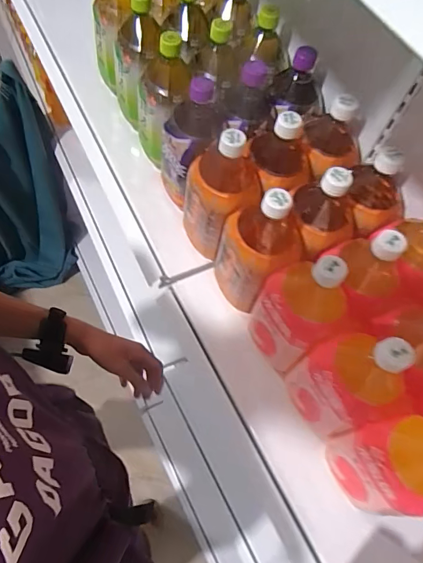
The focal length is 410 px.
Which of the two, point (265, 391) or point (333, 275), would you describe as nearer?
point (333, 275)

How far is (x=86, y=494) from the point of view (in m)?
0.43

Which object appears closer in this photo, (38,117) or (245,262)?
(245,262)

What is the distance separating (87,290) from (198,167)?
1.27 meters

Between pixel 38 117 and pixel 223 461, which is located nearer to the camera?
pixel 223 461

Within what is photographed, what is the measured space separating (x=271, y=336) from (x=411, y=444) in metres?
0.19

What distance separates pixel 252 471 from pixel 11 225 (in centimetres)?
123.2

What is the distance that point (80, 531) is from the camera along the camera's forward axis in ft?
1.25

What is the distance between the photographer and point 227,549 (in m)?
1.19

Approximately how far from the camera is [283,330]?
1.624ft

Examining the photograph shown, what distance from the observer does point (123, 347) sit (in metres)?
0.60

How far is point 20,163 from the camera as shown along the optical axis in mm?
1378

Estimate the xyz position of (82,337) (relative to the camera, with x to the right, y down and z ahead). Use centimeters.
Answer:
(-18.8, 8.3, 57.6)

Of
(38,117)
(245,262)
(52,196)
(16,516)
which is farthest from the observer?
(52,196)

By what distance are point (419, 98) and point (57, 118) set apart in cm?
118.5

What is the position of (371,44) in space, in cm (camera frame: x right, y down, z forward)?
(23.4, -34.9, 67.1)

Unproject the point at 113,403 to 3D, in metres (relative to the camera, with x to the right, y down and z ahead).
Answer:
(-0.360, 0.452, 1.454)

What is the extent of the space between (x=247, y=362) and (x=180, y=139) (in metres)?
0.33

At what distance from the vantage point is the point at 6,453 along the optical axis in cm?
29.8

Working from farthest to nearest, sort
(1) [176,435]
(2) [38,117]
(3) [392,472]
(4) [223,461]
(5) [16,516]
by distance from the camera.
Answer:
(1) [176,435] → (2) [38,117] → (4) [223,461] → (3) [392,472] → (5) [16,516]

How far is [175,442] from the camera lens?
4.460ft

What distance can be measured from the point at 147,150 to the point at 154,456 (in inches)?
42.02

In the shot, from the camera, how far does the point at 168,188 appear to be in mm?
673
